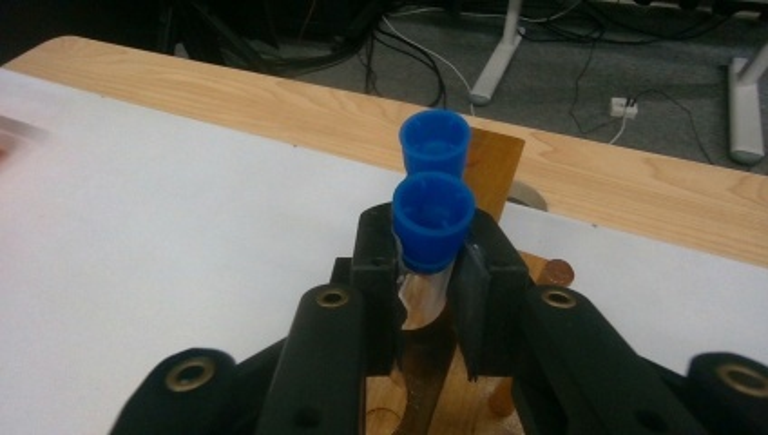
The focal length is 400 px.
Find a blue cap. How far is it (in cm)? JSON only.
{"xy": [435, 133], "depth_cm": 8.0}
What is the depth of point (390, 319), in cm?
7.9
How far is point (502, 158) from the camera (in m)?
0.143
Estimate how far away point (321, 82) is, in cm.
145.8
